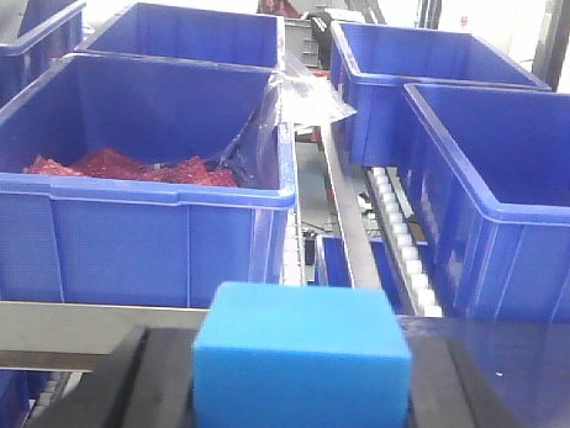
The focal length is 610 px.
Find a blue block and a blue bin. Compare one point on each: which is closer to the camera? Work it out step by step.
Blue block: at (301, 368), depth: about 9.0 cm
Blue bin: at (375, 59), depth: about 139.7 cm
Comparison: 9.0 < 139.7
Closer: blue block
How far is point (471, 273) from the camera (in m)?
0.691
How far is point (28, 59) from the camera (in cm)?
103.8
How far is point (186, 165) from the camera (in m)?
0.866
